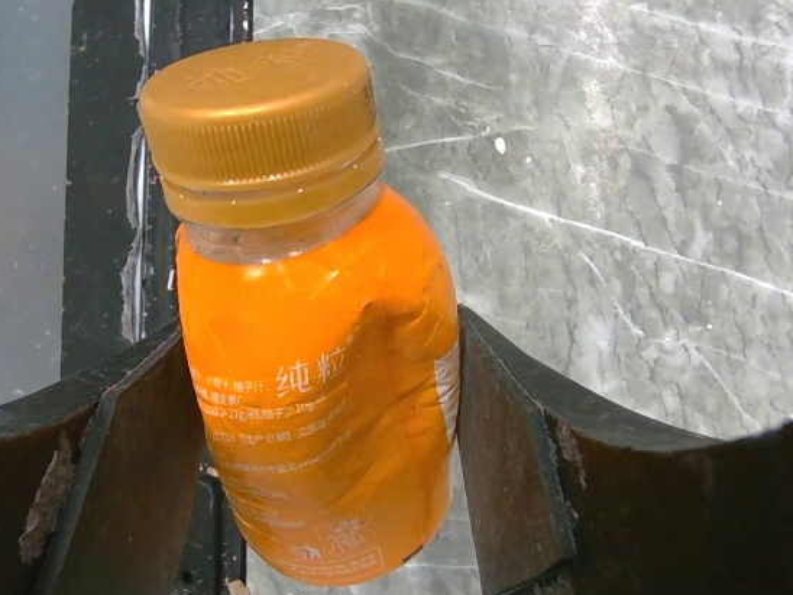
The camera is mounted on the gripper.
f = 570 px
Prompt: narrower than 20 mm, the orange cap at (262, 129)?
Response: no

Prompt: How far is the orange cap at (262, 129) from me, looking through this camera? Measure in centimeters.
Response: 8.1

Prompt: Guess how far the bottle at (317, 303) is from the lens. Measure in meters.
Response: 0.094

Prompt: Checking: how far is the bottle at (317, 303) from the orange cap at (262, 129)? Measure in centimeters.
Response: 3.0

